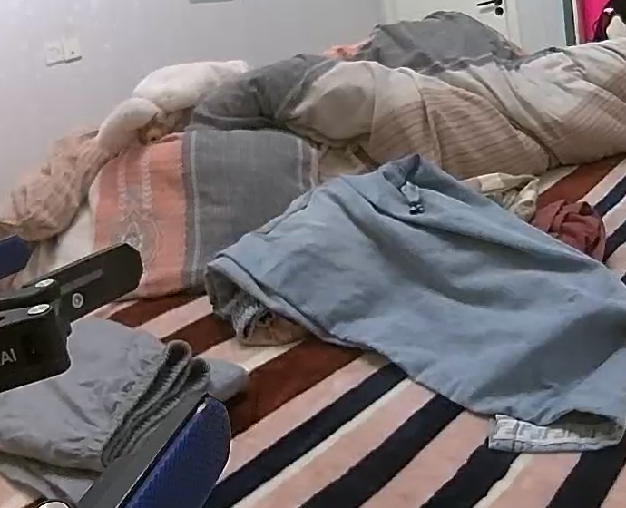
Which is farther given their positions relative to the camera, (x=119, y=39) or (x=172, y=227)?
(x=119, y=39)

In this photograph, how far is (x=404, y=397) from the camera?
0.458 meters

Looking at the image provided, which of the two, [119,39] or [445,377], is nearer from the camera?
[445,377]

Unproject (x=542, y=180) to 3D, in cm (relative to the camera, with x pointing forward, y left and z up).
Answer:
(96.4, -41.9, 13.8)

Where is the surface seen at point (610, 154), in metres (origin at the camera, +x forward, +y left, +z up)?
(1.001, -0.591, 0.204)

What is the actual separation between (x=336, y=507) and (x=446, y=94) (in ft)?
2.324

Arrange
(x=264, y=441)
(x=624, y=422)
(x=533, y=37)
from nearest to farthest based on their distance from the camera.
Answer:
(x=624, y=422) → (x=264, y=441) → (x=533, y=37)

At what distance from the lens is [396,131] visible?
33.47 inches

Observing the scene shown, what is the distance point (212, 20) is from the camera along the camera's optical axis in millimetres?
2660

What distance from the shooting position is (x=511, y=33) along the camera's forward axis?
2.929 metres

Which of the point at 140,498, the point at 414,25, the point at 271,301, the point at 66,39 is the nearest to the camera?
the point at 140,498

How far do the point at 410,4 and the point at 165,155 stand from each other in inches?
119.69

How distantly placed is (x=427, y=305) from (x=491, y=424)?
0.518ft

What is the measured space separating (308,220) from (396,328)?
0.170m

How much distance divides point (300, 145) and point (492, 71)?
38.3cm

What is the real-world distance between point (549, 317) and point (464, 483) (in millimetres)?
157

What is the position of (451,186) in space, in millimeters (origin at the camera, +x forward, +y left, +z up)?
(615, -155, 77)

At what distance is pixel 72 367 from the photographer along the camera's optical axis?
0.529 meters

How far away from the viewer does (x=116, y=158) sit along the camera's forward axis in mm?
853

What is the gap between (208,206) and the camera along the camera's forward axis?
0.787 m

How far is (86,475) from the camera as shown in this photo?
38.3 cm

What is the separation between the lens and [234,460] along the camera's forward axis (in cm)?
41.8

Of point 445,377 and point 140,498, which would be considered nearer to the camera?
point 140,498
